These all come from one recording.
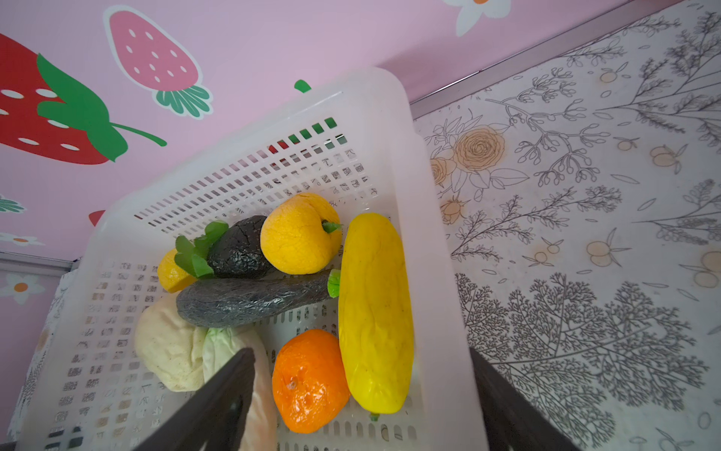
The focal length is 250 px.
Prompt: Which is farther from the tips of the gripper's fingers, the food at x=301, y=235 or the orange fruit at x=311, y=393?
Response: The food

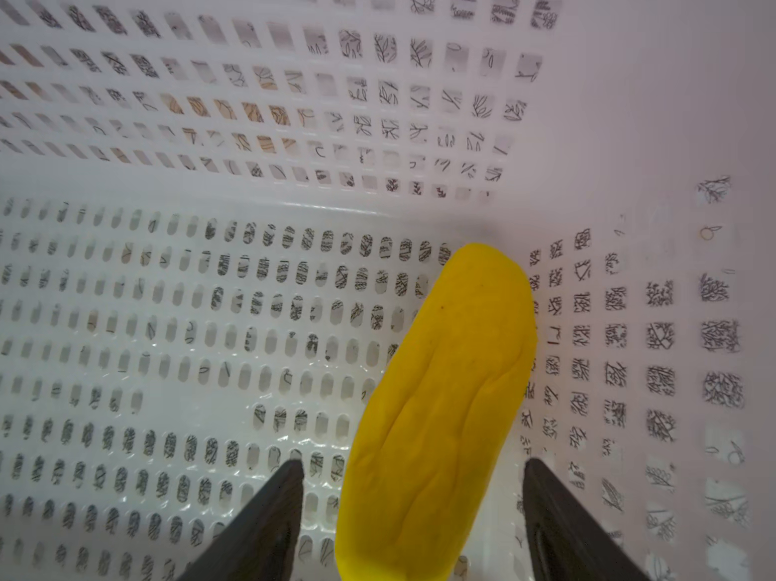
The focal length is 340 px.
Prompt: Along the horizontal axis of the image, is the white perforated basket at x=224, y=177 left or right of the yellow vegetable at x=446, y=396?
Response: Left

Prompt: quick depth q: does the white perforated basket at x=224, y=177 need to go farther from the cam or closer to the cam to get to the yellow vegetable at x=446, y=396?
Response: Closer

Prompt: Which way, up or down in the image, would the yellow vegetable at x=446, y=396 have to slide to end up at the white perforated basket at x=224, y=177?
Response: Up

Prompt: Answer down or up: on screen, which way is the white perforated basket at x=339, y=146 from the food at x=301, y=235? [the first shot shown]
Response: Up

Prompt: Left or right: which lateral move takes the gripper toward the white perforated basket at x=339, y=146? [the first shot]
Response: Left

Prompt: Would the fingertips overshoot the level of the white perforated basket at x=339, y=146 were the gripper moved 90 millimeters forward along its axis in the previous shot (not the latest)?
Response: No

